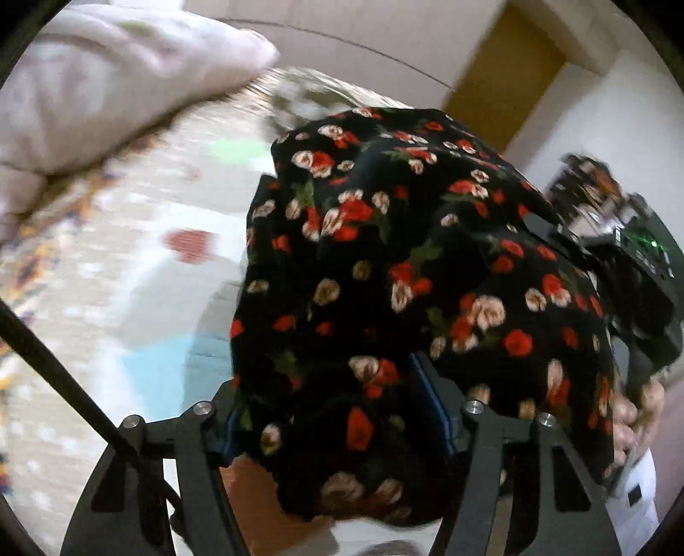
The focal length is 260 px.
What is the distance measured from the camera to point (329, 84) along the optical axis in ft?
1.012

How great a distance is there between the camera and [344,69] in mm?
1393

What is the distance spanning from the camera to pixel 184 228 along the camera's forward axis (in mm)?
206

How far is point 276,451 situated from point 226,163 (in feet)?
1.045

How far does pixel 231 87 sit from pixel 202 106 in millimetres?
208

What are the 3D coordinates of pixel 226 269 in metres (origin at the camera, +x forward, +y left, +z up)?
(0.199, 0.092, 0.014)

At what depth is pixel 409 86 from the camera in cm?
148.8

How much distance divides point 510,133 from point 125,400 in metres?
3.532

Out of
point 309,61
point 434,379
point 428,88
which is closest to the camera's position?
point 434,379

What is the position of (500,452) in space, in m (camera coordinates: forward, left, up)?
(0.052, -0.044, -0.046)

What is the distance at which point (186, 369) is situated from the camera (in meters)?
0.143

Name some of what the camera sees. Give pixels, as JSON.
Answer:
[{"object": "big pink-and-white quilt", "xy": [107, 86]}]

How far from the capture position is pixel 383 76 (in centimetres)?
143.5

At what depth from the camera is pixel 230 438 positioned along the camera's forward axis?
70 millimetres

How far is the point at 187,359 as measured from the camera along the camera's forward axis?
0.147m

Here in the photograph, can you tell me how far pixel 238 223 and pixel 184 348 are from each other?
131mm

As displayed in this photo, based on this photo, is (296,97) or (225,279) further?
(296,97)
